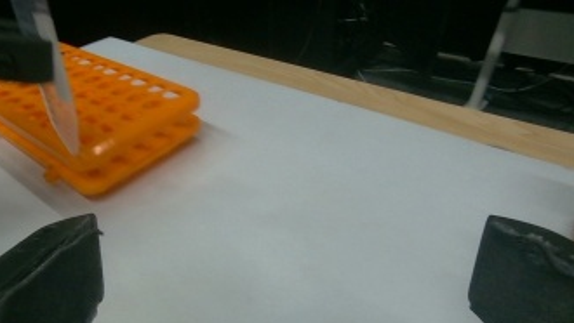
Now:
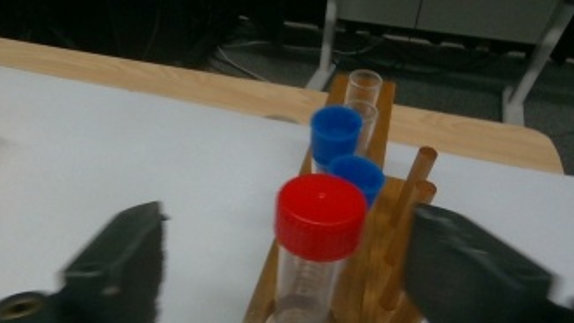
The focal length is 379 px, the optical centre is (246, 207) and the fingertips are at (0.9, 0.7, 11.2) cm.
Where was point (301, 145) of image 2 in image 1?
[542, 181]
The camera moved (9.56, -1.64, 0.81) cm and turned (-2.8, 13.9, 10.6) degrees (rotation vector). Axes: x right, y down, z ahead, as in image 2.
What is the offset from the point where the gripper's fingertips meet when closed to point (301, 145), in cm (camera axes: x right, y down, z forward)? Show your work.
Same point in image 1: (542, 181)
Lens distortion: small
Without the rotation = (542, 181) rotated by (2.8, -13.9, -10.6) degrees = (408, 128)
Disparity in x = 408 − 301 = 107 px
Pixels from centre = 408 − 246 = 162 px
Depth = (focal length × move right − pixels from centre × move ahead) ÷ disparity = (379 × 9.56 − 162 × 0.81) ÷ 107 = (3623.24 − 131.22) ÷ 107 = 3492.02 ÷ 107 = 32.6 cm
Right of the camera = (x − centre x) × depth ÷ focal length = (301 − 246) × 32.6 ÷ 379 = 4.7 cm
Down from the camera = (y − centre y) × depth ÷ focal length = (145 − 207) × 32.6 ÷ 379 = -5.3 cm
From the fingertips = (right, down, depth) − fingertips = (4.7, -5.3, 32.6) − (0.9, 0.7, 11.2) = (3.8, -6.0, 21.4) cm
If I closed now, would that point be between the fingertips? no
